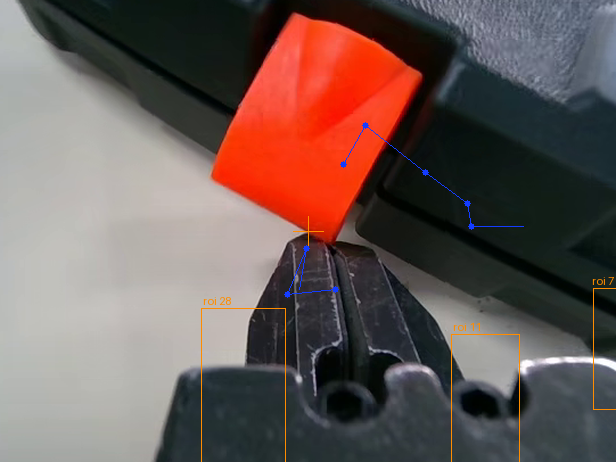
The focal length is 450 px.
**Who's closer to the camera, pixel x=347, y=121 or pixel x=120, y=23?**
Pixel x=347, y=121

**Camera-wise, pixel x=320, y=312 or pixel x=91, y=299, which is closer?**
Pixel x=320, y=312

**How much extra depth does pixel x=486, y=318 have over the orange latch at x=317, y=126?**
5.2 cm

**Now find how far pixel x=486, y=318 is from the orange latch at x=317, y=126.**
8.5 cm

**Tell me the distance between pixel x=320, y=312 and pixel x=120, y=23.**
8.2 cm

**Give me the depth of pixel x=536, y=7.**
7.9 cm

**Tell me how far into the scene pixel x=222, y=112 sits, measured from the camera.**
10.8 cm

